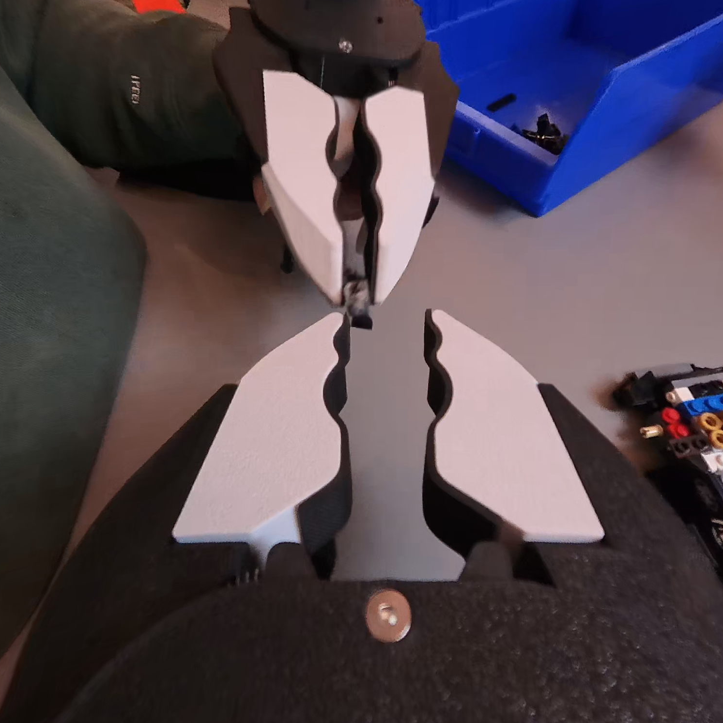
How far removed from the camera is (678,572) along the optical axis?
0.184 ft

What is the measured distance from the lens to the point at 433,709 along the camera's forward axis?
4.4 cm

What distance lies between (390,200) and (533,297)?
138 mm

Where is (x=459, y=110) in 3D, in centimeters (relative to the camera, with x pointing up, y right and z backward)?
(17.3, 6.8, -25.4)

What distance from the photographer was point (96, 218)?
0.224 meters

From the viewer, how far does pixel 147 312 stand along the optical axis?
0.254m

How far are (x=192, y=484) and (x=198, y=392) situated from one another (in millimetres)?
160

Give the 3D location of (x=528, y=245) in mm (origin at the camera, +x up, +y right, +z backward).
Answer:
(82, 116, -258)

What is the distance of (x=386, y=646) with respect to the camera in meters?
0.049

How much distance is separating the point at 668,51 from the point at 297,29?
0.647 ft

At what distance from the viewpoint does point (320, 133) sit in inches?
5.64

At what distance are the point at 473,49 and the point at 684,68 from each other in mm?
204

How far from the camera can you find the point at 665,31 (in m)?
0.338

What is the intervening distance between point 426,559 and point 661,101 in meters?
0.321

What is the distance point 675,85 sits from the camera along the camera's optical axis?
0.234 meters

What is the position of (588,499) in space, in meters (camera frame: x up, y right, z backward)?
(-0.024, 0.040, -0.067)

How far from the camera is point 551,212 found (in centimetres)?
27.3

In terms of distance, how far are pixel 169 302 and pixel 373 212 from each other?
16.9cm
